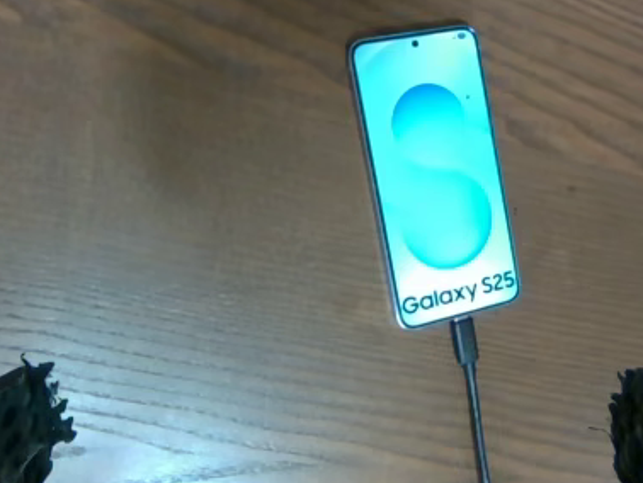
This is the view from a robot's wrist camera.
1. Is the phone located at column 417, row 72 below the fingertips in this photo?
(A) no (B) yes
A
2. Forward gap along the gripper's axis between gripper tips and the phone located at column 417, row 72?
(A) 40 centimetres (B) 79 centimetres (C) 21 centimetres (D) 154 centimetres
C
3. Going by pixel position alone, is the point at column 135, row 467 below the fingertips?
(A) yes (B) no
A
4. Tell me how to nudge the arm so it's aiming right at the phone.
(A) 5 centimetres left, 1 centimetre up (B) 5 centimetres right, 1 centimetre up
B
